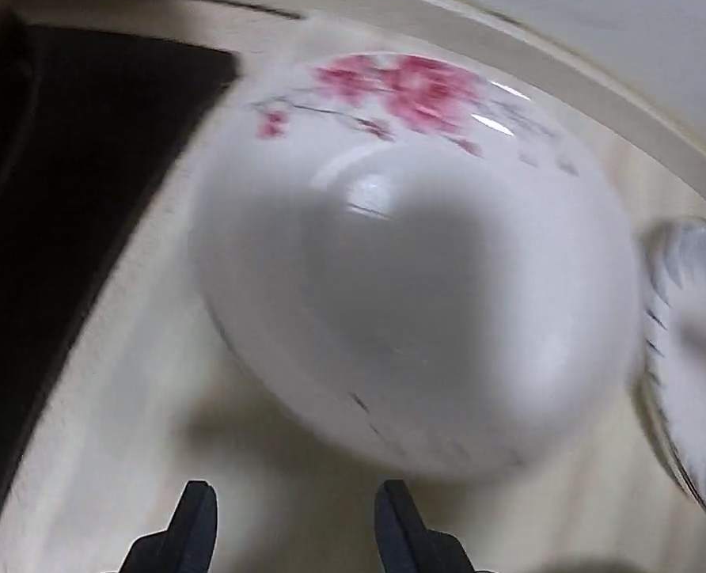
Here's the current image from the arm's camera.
When you look at this picture and think about how far things are from the camera, which would you say is nearer, point 648,205 or point 119,295?
Point 119,295

Point 566,6: more than 40 centimetres from the lens or not?
No

Which is more close to camera, point 5,351 or point 246,140?
Point 5,351

What distance separates point 624,551 from the camera in centimeters?
About 18 centimetres

please estimate depth for point 184,180
Measure in centimeters.
About 21 centimetres

